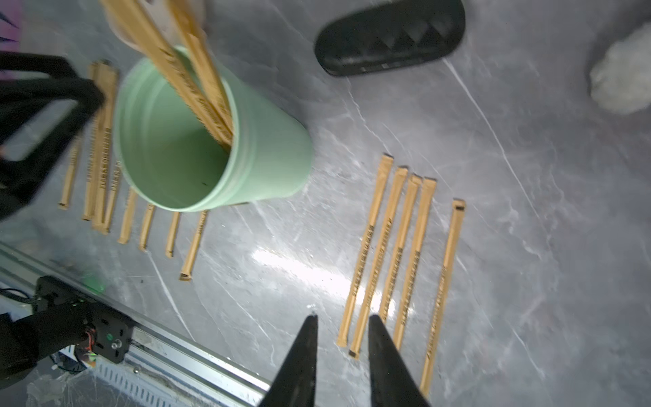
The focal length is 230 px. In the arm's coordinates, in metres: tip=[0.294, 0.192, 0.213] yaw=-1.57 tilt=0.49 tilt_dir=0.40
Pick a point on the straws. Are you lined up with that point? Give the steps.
Straws: pixel (415, 254)
Going straight down, the gripper lands at: (337, 328)
Gap right in the image ≈ 0.058 m
Gap up in the image ≈ -0.016 m (measured parallel to the ground, though from here the point appears above the landing spot)
Image right, in the arm's axes = (cos(yaw), sin(yaw)) = (cos(-1.57), sin(-1.57)) = (0.001, -1.000)
Image up, in the arm's axes = (-sin(yaw), cos(yaw)) = (1.000, 0.001)
Move = gap right × image right + gap up × image up = 0.058 × (0.001, -1.000) + (-0.016) × (1.000, 0.001) = (-0.016, -0.058) m
Goal = tip + move = (0.294, 0.192) + (-0.016, -0.058) = (0.278, 0.134) m
Length of the move = √((-0.016)² + (-0.058)²) = 0.060 m
Lined up (within 0.02 m)? 0.060 ≥ 0.02, so no
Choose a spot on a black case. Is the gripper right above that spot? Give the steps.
Black case: pixel (387, 35)
Going straight down, the gripper lands at: (337, 328)
Gap right in the image ≈ 0.019 m
Gap up in the image ≈ 0.209 m
Image right, in the arm's axes = (cos(yaw), sin(yaw)) = (cos(-1.57), sin(-1.57)) = (0.001, -1.000)
Image up, in the arm's axes = (-sin(yaw), cos(yaw)) = (1.000, 0.001)
Move = gap right × image right + gap up × image up = 0.019 × (0.001, -1.000) + 0.209 × (1.000, 0.001) = (0.209, -0.019) m
Goal = tip + move = (0.294, 0.192) + (0.209, -0.019) = (0.503, 0.173) m
Length of the move = √(0.209² + (-0.019)²) = 0.210 m
Lined up (within 0.02 m)? 0.210 ≥ 0.02, so no
